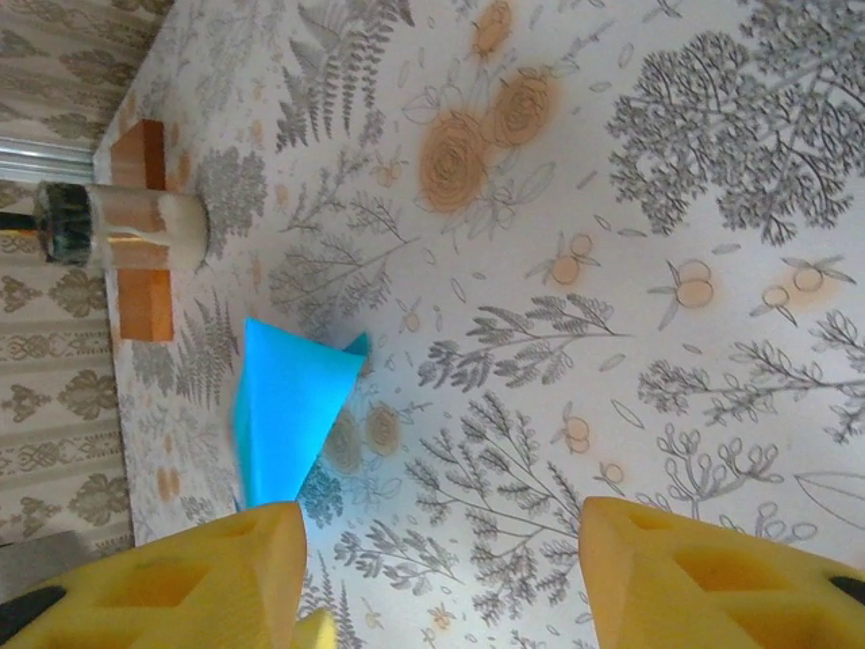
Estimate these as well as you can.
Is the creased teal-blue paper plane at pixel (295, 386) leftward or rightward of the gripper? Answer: Left, as far as I can tell.
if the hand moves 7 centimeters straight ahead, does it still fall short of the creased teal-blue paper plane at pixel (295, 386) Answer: yes
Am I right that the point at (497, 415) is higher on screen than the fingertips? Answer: Yes.
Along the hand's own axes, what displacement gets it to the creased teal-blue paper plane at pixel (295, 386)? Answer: It's 7.6 centimeters to the left, 7.8 centimeters down and 17.4 centimeters forward.
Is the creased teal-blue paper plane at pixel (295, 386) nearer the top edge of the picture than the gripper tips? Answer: Yes.
